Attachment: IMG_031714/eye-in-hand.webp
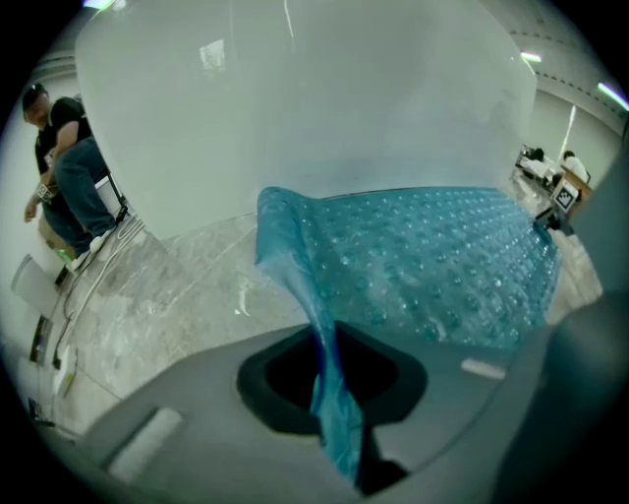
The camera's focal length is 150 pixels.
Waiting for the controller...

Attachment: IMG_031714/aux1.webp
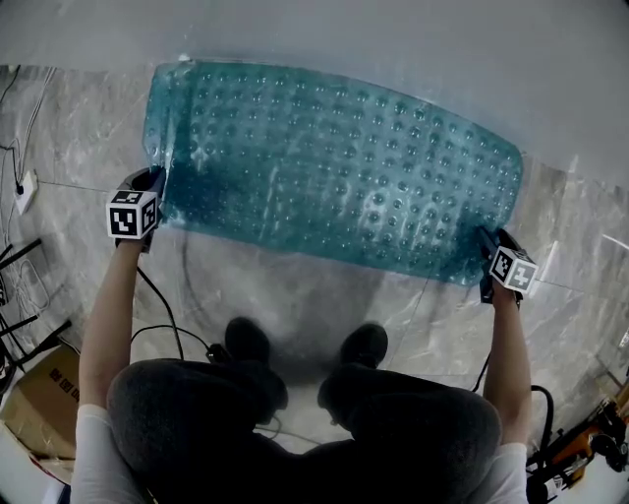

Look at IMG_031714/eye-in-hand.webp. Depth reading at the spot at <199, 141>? 0.178 m.
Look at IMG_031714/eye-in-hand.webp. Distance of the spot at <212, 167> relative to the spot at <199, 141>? 0.053 m.
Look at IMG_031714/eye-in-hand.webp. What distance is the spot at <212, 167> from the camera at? 0.215 m.
